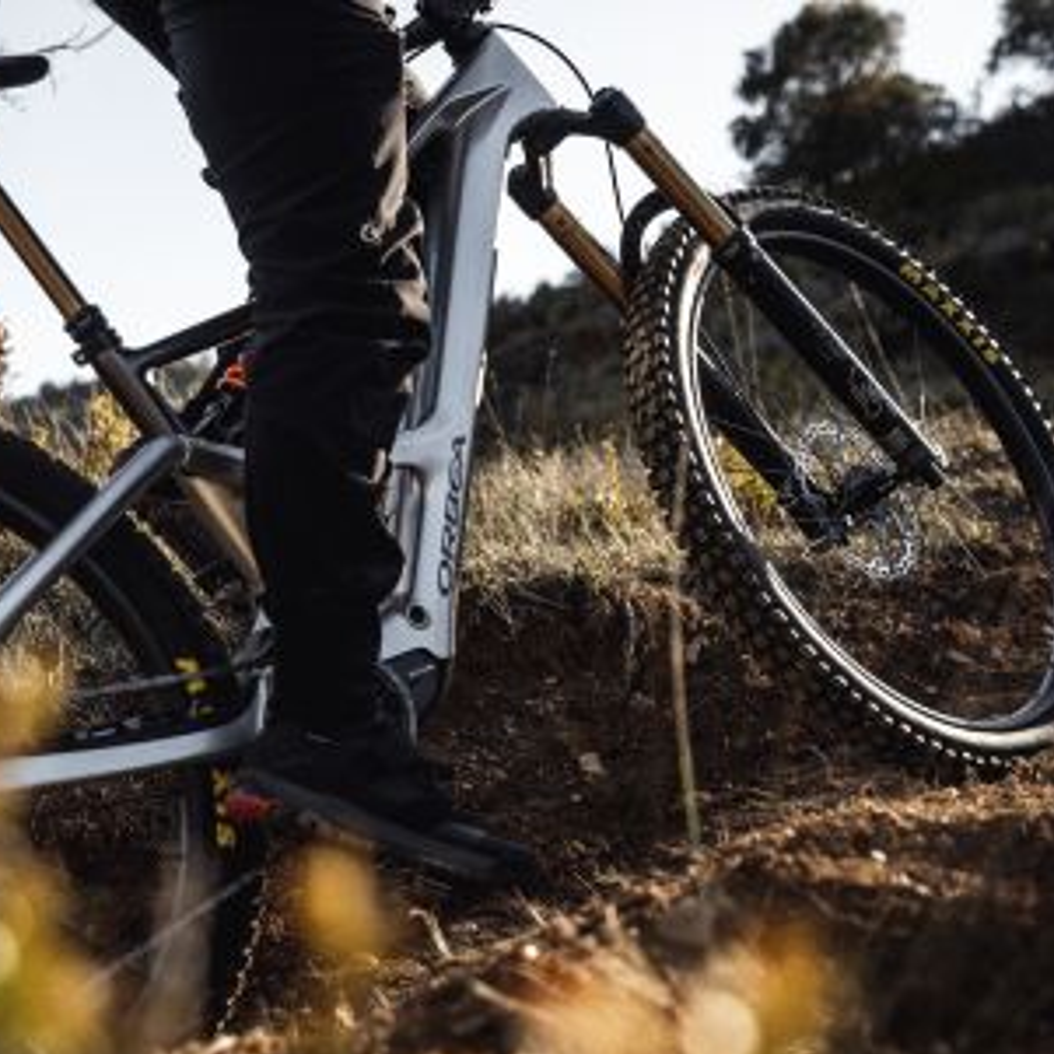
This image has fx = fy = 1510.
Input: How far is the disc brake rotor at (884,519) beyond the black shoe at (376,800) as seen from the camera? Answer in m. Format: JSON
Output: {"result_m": 0.56}
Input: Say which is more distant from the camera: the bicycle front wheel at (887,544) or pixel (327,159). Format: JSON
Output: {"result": "bicycle front wheel at (887,544)"}
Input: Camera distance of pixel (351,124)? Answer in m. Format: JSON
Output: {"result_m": 1.23}
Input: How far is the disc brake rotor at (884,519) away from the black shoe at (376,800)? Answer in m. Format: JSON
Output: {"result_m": 0.83}
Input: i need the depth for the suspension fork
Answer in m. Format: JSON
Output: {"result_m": 1.67}
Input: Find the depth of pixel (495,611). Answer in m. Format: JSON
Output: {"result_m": 2.17}
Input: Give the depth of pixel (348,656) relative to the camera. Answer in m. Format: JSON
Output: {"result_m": 1.28}
